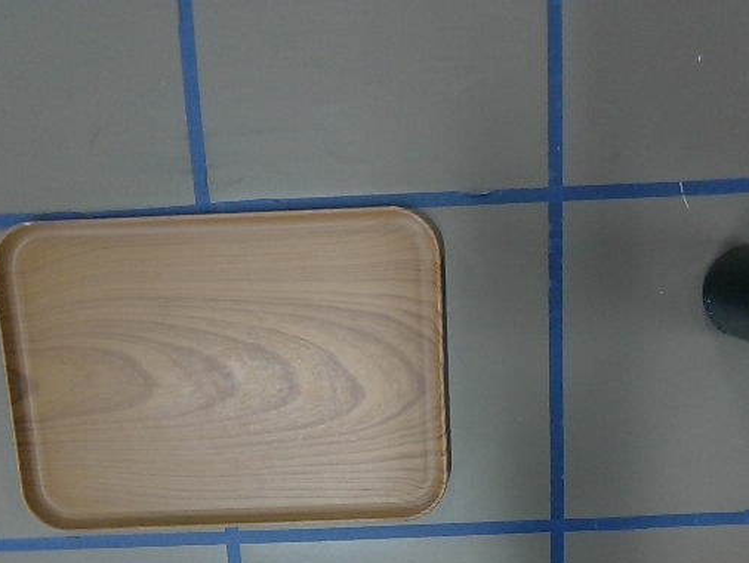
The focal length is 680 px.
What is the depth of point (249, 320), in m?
0.485
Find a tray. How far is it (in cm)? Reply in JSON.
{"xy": [218, 369], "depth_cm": 49.1}
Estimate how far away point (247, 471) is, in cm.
50.4
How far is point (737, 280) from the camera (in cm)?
43.1
